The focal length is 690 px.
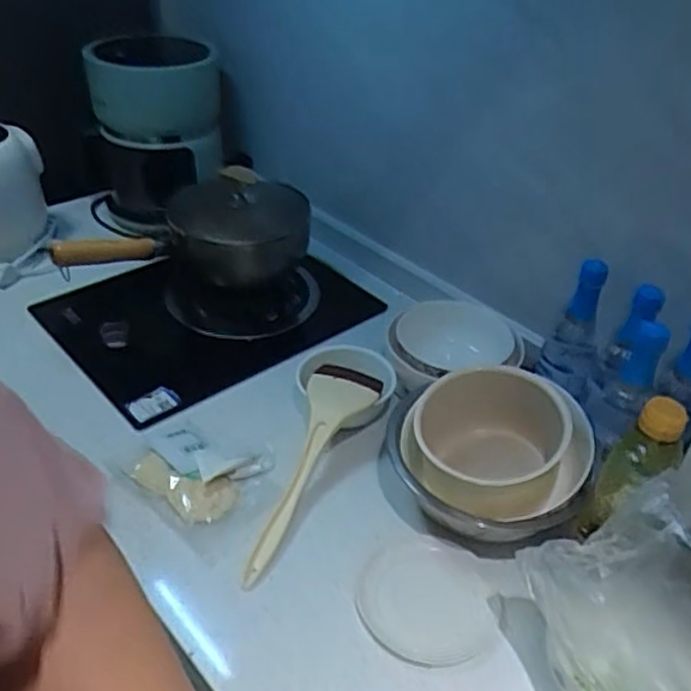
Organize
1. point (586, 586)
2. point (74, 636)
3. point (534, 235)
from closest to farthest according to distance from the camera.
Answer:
point (74, 636) < point (586, 586) < point (534, 235)

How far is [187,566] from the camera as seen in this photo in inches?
27.83

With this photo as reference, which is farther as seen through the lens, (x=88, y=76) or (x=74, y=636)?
(x=88, y=76)

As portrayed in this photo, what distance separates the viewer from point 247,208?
98.3 centimetres

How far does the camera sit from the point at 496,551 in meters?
0.728

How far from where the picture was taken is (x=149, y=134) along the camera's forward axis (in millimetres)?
1167

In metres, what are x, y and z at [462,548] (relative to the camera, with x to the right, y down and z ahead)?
(0.122, 0.213, 0.724)

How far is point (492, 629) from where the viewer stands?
66.3cm

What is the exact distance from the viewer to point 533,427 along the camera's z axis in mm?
801

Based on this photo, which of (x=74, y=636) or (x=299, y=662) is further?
(x=299, y=662)

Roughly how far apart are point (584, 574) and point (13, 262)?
978 millimetres

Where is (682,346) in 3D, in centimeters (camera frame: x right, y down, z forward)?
(36.7, 0.1, 75.5)

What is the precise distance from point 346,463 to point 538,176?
0.572 metres

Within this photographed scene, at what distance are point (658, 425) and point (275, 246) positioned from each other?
543 millimetres

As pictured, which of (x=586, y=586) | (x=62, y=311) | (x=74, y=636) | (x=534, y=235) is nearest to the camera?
(x=74, y=636)

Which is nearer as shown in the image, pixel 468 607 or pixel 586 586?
pixel 586 586

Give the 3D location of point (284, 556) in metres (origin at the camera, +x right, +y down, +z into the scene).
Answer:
(-0.063, 0.219, 0.720)

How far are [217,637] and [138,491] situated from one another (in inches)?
8.04

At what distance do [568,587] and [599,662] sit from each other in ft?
0.196

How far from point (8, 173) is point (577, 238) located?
94.3 cm

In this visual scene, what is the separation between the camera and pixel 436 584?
27.36 inches

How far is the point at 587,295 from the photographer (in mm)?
797

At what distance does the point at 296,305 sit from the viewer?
1129 millimetres
